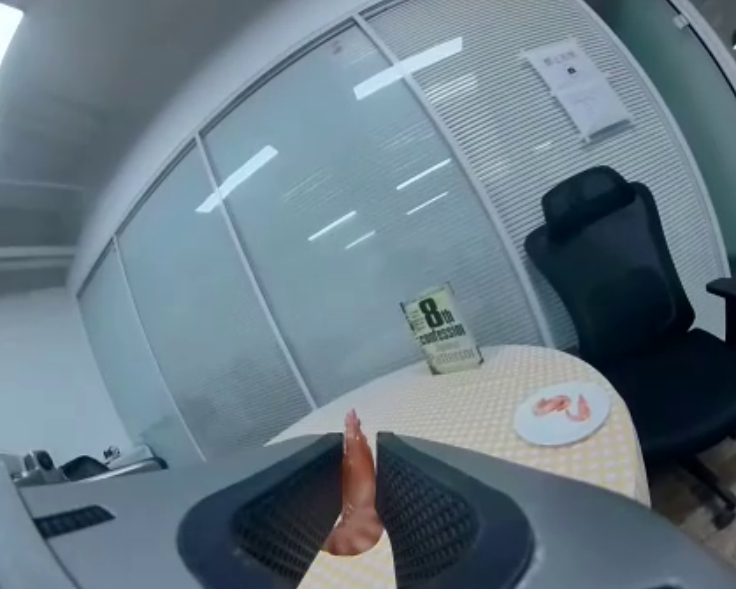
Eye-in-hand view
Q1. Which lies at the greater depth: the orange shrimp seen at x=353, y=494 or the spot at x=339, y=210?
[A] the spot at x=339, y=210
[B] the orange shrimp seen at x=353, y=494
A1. [A]

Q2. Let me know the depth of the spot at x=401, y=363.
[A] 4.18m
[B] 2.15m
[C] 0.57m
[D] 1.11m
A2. [D]

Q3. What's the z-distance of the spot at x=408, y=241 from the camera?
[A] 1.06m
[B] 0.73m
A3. [A]

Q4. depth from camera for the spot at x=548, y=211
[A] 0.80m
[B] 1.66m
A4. [A]

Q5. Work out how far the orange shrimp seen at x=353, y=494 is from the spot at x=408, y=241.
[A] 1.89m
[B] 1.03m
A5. [B]

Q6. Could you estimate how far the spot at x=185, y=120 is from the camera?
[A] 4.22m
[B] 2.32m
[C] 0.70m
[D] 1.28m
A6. [D]

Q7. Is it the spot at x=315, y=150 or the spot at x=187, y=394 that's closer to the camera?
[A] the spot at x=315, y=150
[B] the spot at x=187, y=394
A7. [A]

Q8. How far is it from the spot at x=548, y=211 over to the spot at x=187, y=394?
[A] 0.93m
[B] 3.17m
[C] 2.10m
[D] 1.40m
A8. [C]

